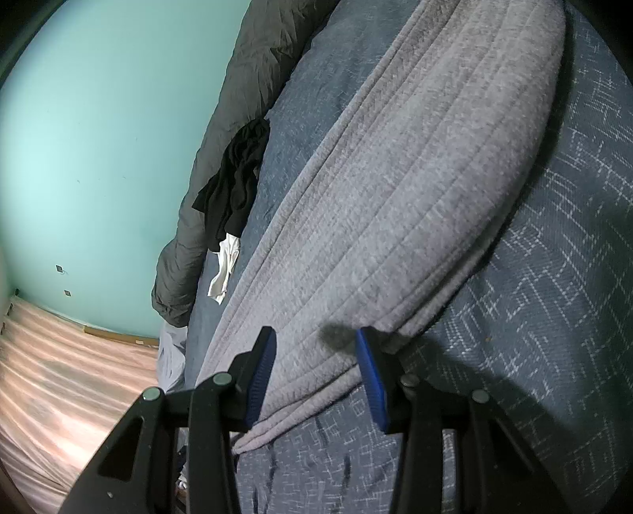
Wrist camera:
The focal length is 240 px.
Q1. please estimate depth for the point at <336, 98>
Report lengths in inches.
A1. 10.8

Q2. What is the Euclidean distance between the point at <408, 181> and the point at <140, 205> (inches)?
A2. 54.5

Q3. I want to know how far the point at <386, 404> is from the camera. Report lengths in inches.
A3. 2.6

